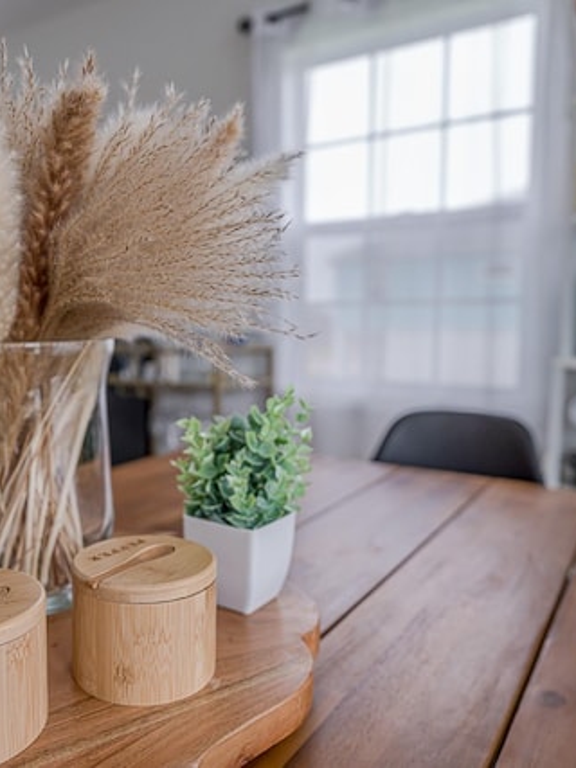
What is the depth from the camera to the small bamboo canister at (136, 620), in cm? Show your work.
Edge pixels: (142, 534), (142, 707)
True size across the line of sight ≈ 11.7 cm
Apparent size = 707 - 534 = 173 px
Focal length ≈ 640 px
Distance = focal length · true size / apparent size = 640 · 11.7 / 173 = 43.3 cm
